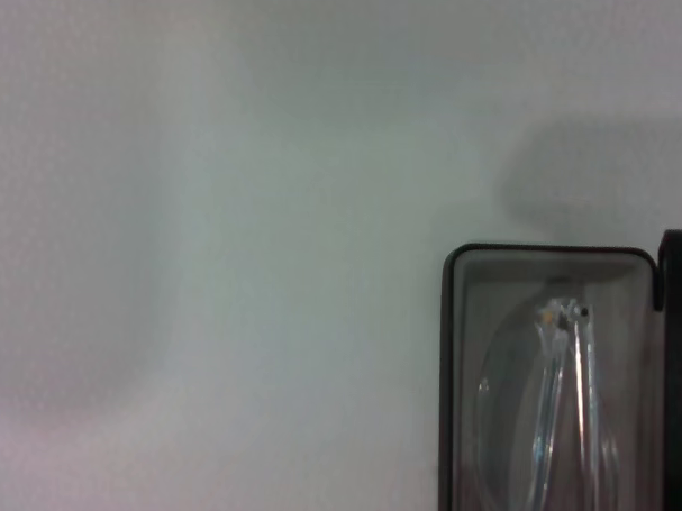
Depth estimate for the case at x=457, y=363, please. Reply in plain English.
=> 238 millimeters, roughly.
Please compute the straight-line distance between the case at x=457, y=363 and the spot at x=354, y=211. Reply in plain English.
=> 65 millimeters
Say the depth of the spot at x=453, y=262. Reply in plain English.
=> Roughly 240 millimeters.
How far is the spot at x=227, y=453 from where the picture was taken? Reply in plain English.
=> The camera is 235 millimeters from the spot at x=227, y=453.
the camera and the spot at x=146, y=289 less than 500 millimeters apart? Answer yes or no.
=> yes
